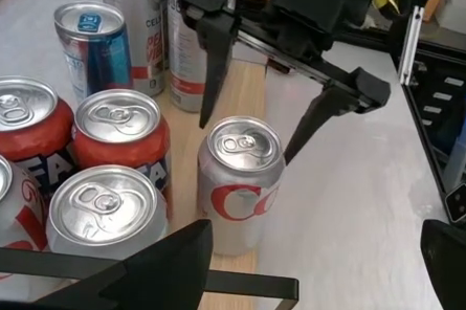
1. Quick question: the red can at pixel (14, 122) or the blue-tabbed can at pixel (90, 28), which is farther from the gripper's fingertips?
blue-tabbed can
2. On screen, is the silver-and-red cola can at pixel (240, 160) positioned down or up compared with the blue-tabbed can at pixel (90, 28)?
down
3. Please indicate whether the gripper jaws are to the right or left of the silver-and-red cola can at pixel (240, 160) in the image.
right
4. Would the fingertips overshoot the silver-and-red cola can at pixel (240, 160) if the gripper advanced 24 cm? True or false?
true
